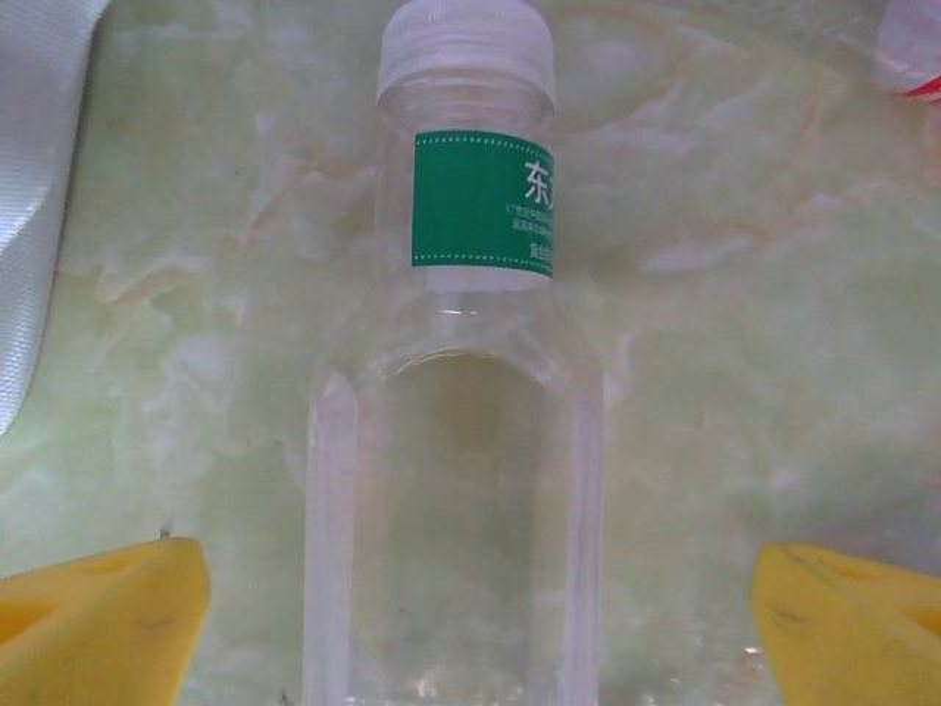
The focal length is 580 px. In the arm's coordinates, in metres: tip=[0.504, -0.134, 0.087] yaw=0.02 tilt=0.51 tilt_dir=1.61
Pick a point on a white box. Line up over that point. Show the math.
White box: pixel (37, 221)
Spot straight below the gripper: (480, 458)
Offset right in the image ≈ -0.112 m
Offset up in the image ≈ 0.062 m
Image right, in the arm's axes = (cos(yaw), sin(yaw)) = (cos(0.02), sin(0.02)) = (1.000, 0.020)
Image up, in the arm's axes = (-sin(yaw), cos(yaw)) = (-0.020, 1.000)
Move = offset right * image right + offset up * image up = -0.112 * (1.000, 0.020) + 0.062 * (-0.020, 1.000) = (-0.113, 0.060) m
New position = tip + move = (0.504, -0.134) + (-0.113, 0.060) = (0.391, -0.074) m
Distance to move = sqrt((-0.113)^2 + 0.060^2) = 0.128 m
Lined up before the move (within 0.02 m)? 0.128 >= 0.02, so no
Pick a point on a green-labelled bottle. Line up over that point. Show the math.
Green-labelled bottle: pixel (458, 443)
Spot straight below the gripper: (480, 458)
Offset right in the image ≈ -0.006 m
Offset up in the image ≈ 0.004 m
Image right, in the arm's axes = (cos(yaw), sin(yaw)) = (cos(0.02), sin(0.02)) = (1.000, 0.020)
Image up, in the arm's axes = (-sin(yaw), cos(yaw)) = (-0.020, 1.000)
Move = offset right * image right + offset up * image up = -0.006 * (1.000, 0.020) + 0.004 * (-0.020, 1.000) = (-0.006, 0.004) m
New position = tip + move = (0.504, -0.134) + (-0.006, 0.004) = (0.498, -0.130) m
Distance to move = sqrt((-0.006)^2 + 0.004^2) = 0.007 m
Lined up before the move (within 0.02 m)? 0.007 < 0.02, so yes
